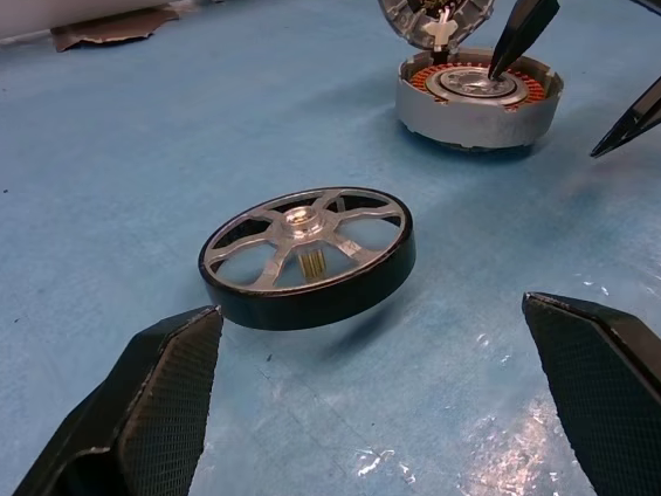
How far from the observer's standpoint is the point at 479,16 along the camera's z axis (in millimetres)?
300

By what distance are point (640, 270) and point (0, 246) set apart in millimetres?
295

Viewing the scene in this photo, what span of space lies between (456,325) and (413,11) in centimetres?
20.9

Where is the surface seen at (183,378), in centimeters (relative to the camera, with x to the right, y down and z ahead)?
(-2.6, 2.3, 8.2)

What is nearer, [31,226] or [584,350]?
[584,350]

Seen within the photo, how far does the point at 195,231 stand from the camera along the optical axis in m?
0.223

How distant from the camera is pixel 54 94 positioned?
0.347 m

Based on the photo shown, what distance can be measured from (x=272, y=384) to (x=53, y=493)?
4.33 inches

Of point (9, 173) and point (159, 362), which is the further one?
point (9, 173)

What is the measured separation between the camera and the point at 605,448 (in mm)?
76

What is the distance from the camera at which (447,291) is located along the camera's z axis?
0.192 meters

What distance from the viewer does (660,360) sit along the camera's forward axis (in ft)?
0.227

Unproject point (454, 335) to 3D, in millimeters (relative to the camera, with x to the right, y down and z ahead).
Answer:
(47, 34, 177)

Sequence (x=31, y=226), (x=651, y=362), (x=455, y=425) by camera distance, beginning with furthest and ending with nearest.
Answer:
1. (x=31, y=226)
2. (x=455, y=425)
3. (x=651, y=362)

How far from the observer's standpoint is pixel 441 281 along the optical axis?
0.197m

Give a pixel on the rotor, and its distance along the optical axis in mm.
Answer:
[308,255], 181 mm

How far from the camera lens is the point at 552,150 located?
0.892ft

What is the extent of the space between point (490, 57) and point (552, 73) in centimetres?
4.3
